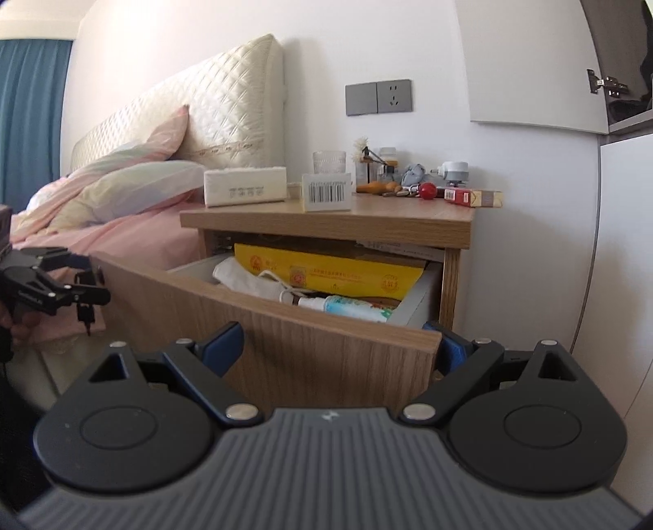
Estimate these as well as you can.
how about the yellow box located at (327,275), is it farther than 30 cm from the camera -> yes
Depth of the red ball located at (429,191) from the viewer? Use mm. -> 479 mm
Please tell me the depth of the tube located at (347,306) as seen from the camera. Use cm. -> 34 cm
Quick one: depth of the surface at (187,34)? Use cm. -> 91 cm
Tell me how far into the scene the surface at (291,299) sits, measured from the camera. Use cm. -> 39 cm
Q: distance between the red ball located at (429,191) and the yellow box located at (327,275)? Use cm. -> 23 cm
